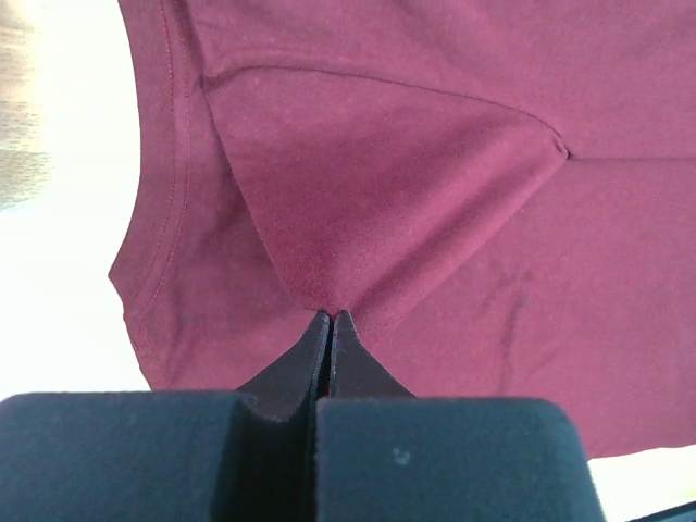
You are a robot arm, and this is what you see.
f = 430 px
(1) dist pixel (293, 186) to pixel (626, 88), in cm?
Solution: It's about 22.7 centimetres.
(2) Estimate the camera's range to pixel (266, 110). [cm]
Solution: That's 21.1 centimetres.
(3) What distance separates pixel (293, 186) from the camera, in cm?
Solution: Somewhere near 21.8 centimetres.
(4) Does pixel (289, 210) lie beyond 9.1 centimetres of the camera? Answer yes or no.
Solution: Yes
